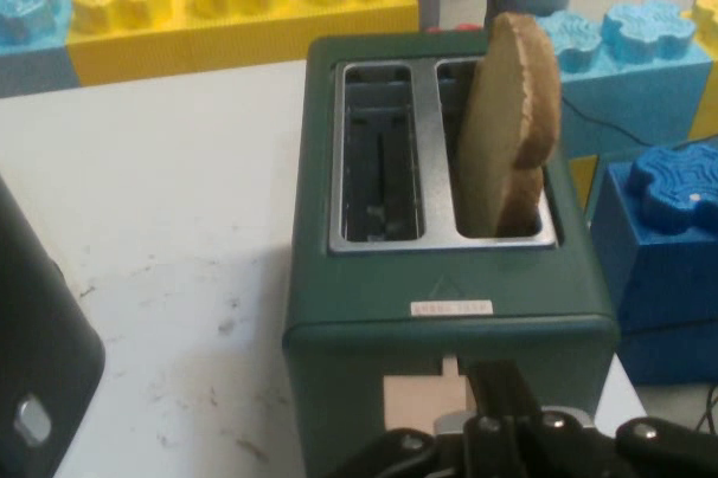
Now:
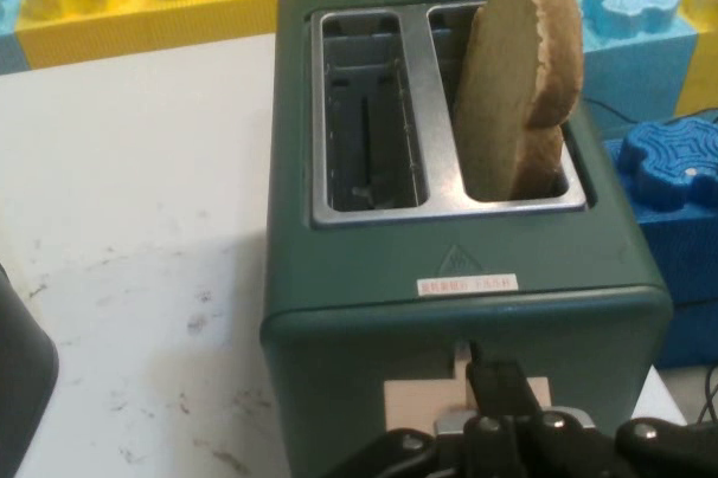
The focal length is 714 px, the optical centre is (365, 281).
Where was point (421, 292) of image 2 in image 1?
[413, 313]
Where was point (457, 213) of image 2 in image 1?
[448, 247]
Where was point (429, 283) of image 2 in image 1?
[420, 305]
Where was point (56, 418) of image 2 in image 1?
[101, 405]
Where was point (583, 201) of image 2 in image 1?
[554, 240]
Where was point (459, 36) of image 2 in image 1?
[463, 84]
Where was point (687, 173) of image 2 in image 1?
[691, 198]
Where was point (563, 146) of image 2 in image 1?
[542, 187]
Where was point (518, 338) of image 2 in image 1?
[492, 353]
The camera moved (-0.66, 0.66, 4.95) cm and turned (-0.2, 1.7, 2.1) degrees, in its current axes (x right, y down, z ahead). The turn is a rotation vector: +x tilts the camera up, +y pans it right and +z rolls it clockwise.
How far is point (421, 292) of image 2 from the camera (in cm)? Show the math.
Same point in image 1: (413, 313)
Lens distortion: small
Without the rotation = (413, 313) rotated by (0.2, -1.7, -2.1) degrees = (393, 309)
Shift in x = 393 - 421 = -28 px
Pixels from centre = 393 - 365 = 28 px
Depth = (focal length * move right - pixels from centre * move ahead) / shift = (714 * (-0.66) - 28 * 4.95) / (-28) = (-471.24 - 138.6) / (-28) = -609.84 / (-28) = 21.8 cm
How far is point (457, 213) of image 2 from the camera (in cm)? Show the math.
Same point in image 1: (448, 247)
Lens distortion: small
Without the rotation = (448, 247) rotated by (0.2, -1.7, -2.1) degrees = (425, 242)
Shift in x = 425 - 457 = -32 px
Pixels from centre = 425 - 365 = 60 px
Depth = (focal length * move right - pixels from centre * move ahead) / shift = (714 * (-0.66) - 60 * 4.95) / (-32) = (-471.24 - 297) / (-32) = -768.24 / (-32) = 24.0 cm
